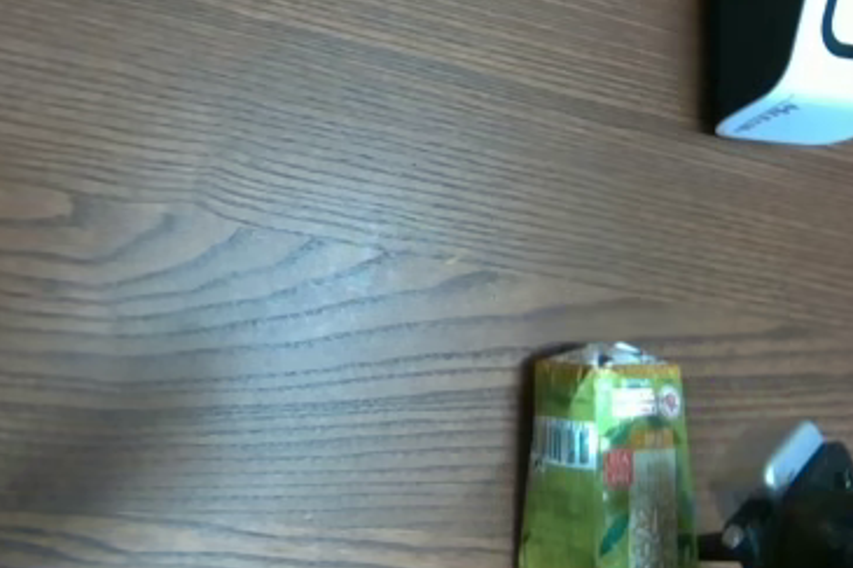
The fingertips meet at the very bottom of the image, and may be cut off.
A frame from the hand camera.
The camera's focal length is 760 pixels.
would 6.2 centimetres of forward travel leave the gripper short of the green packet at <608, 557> yes
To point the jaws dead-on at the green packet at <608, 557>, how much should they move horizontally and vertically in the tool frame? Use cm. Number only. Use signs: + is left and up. (-10.7, -16.4)
